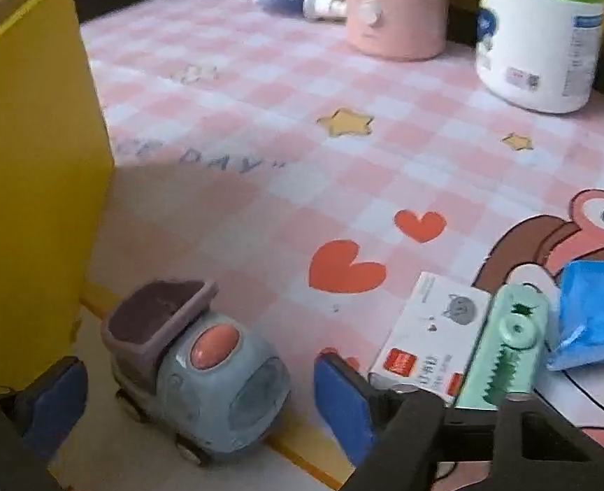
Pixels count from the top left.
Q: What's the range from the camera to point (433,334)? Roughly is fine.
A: Close to 180 mm.
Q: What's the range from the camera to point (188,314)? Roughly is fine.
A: Close to 153 mm.
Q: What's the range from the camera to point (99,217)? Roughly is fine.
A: Close to 251 mm.
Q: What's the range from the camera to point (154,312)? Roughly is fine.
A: Close to 156 mm.
